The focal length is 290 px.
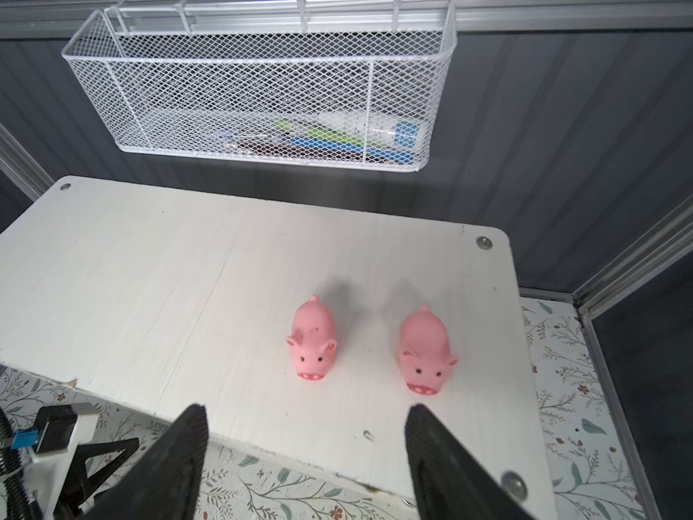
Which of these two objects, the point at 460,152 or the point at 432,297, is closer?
the point at 432,297

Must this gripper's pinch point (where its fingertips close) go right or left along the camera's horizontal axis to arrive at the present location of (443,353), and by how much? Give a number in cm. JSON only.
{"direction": "right", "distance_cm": 7.1}

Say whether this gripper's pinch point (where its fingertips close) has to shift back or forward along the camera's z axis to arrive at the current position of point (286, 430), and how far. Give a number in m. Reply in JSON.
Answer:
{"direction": "forward", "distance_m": 0.085}

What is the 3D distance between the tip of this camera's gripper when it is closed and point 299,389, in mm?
105

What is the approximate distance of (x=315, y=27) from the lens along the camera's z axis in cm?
31.1

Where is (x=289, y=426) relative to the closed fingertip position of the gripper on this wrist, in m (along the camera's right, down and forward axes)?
(-0.022, 0.049, 0.086)

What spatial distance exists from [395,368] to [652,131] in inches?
17.28

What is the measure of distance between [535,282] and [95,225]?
75.3 centimetres

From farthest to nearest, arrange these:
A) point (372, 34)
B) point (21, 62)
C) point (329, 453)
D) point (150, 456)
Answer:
1. point (21, 62)
2. point (372, 34)
3. point (329, 453)
4. point (150, 456)

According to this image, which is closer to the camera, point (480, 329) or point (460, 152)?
point (480, 329)

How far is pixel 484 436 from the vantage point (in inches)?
7.22

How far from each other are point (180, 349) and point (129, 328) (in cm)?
5.1

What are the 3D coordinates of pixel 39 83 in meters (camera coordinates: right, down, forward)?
(-0.518, -0.279, 0.419)

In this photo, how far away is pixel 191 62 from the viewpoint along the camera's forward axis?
24.6 centimetres

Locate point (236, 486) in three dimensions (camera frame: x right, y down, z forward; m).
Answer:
(-0.174, 0.331, 0.442)

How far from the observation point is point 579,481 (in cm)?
47.5

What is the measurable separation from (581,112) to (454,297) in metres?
0.32

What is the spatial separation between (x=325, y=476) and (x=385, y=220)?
0.630ft

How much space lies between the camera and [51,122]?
475 mm

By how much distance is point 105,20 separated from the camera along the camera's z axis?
0.31 metres

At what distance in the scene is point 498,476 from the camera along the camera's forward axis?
0.17m

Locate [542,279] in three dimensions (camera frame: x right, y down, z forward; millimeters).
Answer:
(385, 35, 644)

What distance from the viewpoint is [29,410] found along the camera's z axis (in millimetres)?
475

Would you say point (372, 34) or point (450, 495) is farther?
point (372, 34)

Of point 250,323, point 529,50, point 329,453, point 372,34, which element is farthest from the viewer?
point 529,50

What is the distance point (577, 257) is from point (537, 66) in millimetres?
361

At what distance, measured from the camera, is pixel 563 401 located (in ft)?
1.75
